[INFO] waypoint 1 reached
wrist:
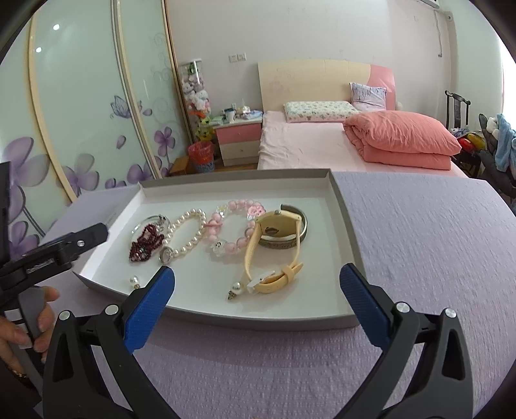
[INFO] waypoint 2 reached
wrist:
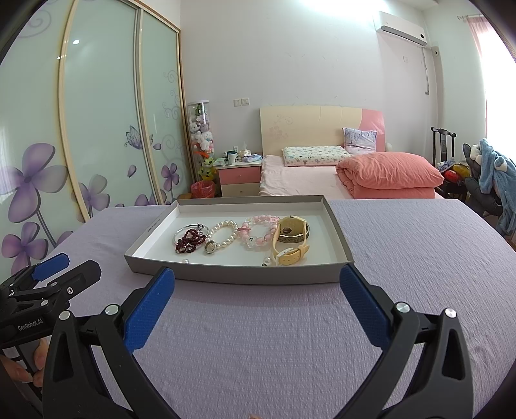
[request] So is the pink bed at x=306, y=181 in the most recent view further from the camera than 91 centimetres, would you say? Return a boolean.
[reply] True
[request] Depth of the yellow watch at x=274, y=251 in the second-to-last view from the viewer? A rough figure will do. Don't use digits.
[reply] Twenty-one centimetres
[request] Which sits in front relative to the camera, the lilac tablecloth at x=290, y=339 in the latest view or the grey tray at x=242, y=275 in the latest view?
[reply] The lilac tablecloth
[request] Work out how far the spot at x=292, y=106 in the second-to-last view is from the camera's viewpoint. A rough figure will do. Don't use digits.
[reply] One hundred sixty-two centimetres
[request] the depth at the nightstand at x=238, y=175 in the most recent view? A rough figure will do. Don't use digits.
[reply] Two hundred one centimetres
